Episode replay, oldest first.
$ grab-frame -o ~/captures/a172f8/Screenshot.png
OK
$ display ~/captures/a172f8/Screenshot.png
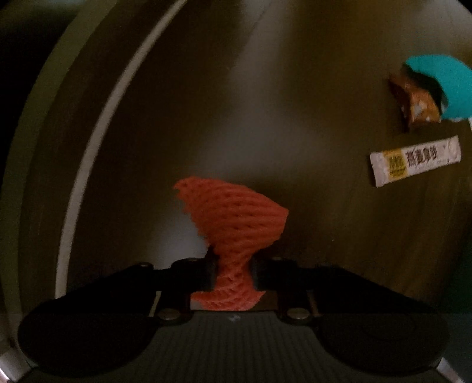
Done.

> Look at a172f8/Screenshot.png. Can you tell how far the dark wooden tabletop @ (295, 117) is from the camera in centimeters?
20
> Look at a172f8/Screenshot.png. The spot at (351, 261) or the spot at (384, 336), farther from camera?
spot at (351, 261)
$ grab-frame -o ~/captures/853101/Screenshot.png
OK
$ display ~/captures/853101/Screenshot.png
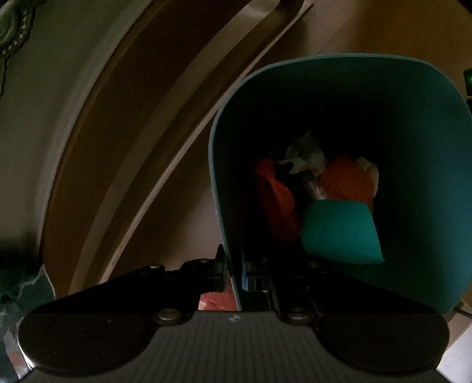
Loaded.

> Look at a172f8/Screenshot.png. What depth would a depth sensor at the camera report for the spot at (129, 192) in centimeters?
21
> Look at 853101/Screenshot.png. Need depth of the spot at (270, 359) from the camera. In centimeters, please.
4
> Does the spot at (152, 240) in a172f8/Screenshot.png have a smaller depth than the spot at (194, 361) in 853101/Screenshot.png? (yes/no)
no
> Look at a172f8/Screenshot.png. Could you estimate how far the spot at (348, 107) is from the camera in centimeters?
20
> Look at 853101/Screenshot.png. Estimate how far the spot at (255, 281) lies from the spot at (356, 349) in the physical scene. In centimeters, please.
7
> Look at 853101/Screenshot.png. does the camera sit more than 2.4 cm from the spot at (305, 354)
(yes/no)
yes
